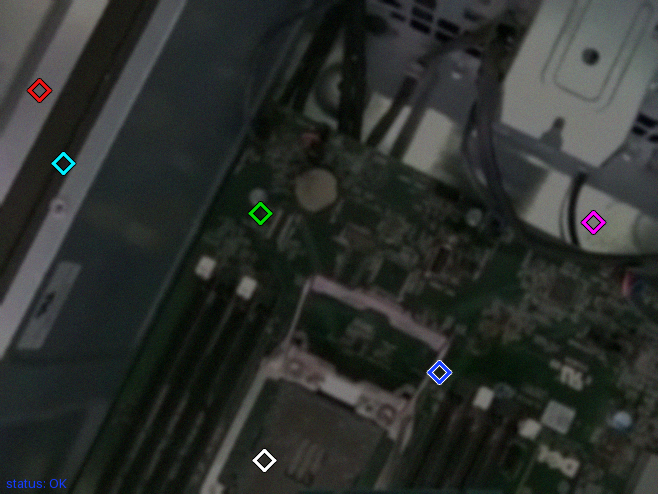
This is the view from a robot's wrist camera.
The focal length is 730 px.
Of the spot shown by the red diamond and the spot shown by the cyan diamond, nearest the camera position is the spot shown by the cyan diamond.
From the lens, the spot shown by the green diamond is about 0.342 metres away.
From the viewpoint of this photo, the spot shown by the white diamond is 0.325 metres away.
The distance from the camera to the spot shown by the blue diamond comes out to 0.328 metres.
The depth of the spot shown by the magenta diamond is 0.347 metres.
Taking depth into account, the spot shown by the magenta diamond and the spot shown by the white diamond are 0.192 metres apart.
